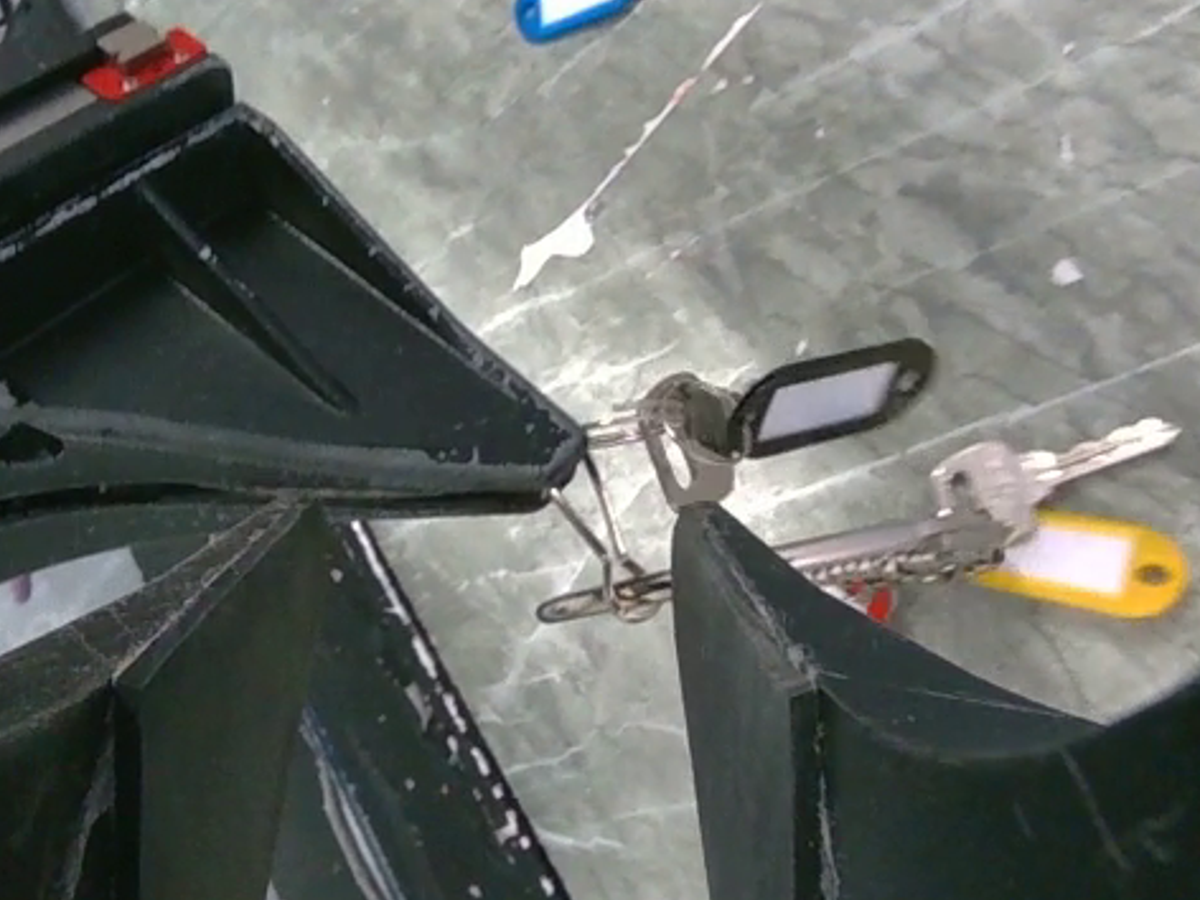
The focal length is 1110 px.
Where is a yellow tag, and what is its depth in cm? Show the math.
Position in the image: (1094, 565)
Edge pixels: (1075, 605), (1094, 518)
Apparent size = √((1094 - 1075)² + (605 - 518)²) = 89 px
Physical size ≈ 2.0 cm
Distance = focal length · physical size / apparent size = 1110 · 2.0 / 89 = 24.9 cm
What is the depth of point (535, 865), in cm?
34.0
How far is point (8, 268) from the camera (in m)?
0.157
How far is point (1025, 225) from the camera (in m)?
0.266
